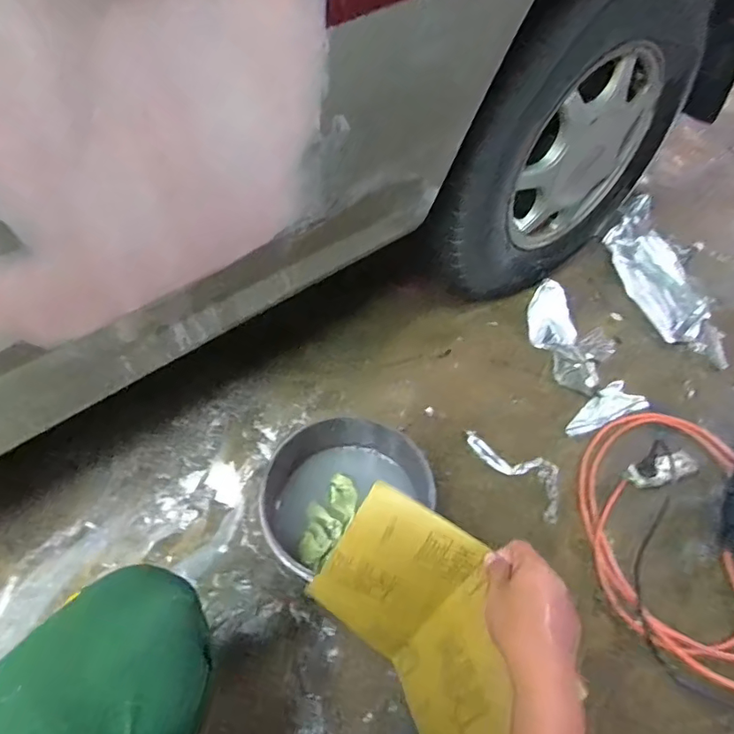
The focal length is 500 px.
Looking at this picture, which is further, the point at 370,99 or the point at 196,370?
the point at 196,370

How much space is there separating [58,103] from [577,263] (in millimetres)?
1102

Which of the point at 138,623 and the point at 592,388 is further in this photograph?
the point at 592,388

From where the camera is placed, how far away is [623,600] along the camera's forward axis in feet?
2.529

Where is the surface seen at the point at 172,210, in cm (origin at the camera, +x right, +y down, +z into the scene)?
(-18.6, -14.9, 47.9)

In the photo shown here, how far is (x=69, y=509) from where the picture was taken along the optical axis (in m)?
0.904

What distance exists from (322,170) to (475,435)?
23.94 inches

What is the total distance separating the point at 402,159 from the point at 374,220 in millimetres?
99

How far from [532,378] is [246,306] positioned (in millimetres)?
644

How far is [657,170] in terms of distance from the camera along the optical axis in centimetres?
147.7

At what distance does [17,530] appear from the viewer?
34.65 inches

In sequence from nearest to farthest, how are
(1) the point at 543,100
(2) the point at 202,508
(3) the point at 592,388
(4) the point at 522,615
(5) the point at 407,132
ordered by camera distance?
(4) the point at 522,615 < (5) the point at 407,132 < (1) the point at 543,100 < (2) the point at 202,508 < (3) the point at 592,388

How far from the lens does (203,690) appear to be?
1.647 feet

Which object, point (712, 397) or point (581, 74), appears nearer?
point (581, 74)

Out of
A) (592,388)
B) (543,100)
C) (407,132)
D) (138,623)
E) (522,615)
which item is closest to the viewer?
(522,615)

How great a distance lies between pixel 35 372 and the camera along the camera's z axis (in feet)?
1.694

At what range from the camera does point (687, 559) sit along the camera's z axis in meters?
0.851

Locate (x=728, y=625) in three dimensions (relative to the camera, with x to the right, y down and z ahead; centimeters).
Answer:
(55.6, 39.8, 77.5)

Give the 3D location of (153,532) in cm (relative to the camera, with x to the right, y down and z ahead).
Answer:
(-37.2, 28.9, 87.7)

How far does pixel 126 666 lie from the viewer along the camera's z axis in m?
0.448

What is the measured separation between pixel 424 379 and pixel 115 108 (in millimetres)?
765

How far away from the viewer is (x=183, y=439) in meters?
0.976

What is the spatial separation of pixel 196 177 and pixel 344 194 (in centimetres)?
18.6
